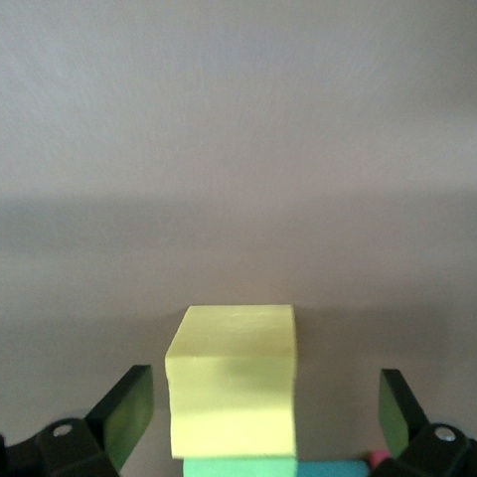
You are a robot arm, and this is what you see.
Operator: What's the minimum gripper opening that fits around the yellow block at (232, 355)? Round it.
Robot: about 6 centimeters
